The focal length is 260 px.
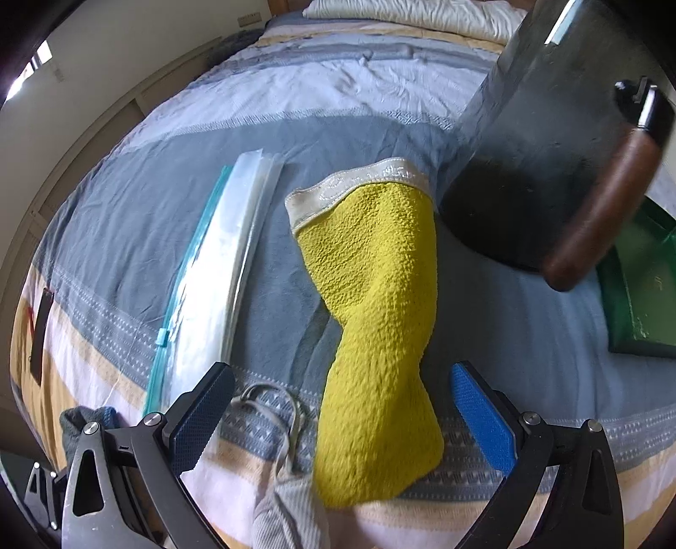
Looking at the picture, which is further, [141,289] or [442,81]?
[442,81]

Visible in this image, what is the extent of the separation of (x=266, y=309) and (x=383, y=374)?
10.3 cm

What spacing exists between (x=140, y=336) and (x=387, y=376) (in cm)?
20.5

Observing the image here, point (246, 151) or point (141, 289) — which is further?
point (246, 151)

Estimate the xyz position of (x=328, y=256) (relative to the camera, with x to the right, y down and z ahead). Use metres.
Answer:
(-0.008, -0.018, 0.146)

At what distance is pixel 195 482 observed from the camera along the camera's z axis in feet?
0.405

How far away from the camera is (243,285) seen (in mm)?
183

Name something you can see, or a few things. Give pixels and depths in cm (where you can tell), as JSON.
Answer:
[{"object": "dark jar", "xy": [541, 139]}, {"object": "yellow knitted cloth", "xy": [376, 330], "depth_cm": 10.5}, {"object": "green tray", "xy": [638, 296]}]

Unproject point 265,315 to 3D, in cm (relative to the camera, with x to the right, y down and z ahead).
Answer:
(-5.2, 1.8, 17.2)

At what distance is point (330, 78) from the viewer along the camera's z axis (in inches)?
13.79

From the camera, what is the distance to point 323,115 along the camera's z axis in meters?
0.278

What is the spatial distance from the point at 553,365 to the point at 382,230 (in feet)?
0.499

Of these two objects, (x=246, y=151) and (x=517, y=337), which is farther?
(x=246, y=151)

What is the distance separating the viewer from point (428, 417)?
10.7 cm

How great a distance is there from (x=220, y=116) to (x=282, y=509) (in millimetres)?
508

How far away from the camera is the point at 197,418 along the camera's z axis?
74mm

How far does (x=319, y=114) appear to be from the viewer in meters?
0.280

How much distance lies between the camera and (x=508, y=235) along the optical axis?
6.07 inches
